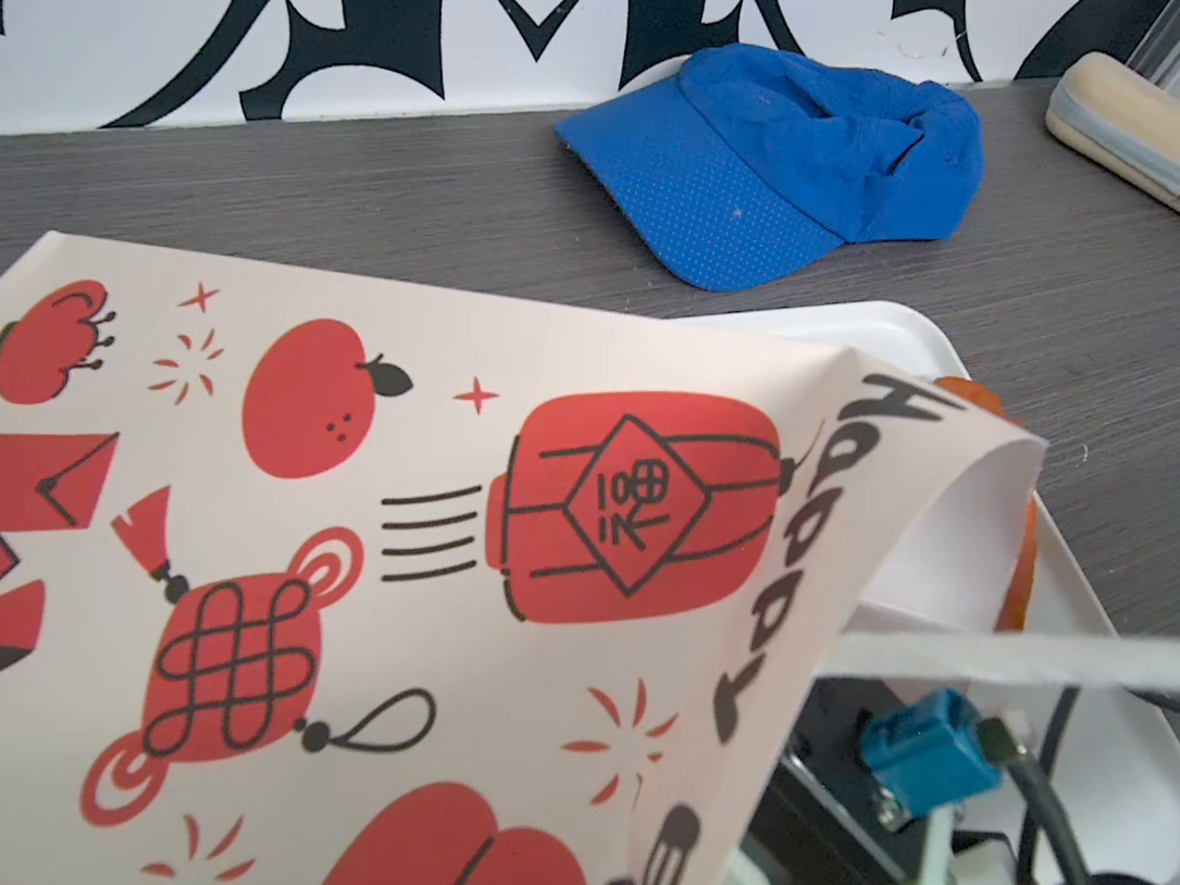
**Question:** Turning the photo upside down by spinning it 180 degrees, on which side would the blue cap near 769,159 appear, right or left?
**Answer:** left

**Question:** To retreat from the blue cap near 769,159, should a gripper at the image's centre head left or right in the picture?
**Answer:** left

